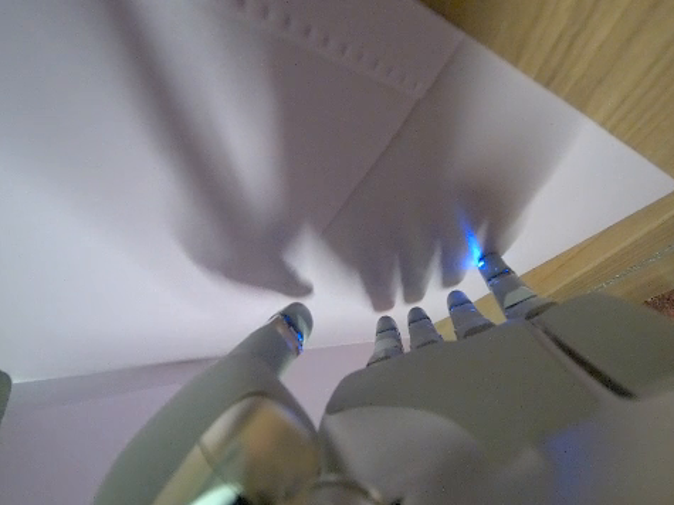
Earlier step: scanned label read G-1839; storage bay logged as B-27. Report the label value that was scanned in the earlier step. The scanned label read G-1839.
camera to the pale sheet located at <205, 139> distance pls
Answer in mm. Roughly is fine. Around 75mm
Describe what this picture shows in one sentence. A grey robotic hand with a small blue light at one fingertip reaches over a white, sheet-like surface, casting shadows on it, with wood-grain surfaces at the right.
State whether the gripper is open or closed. The gripper is open, with its thumb apart from its fingers.
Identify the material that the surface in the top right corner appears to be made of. It appears to be wood, with a light brown grain.
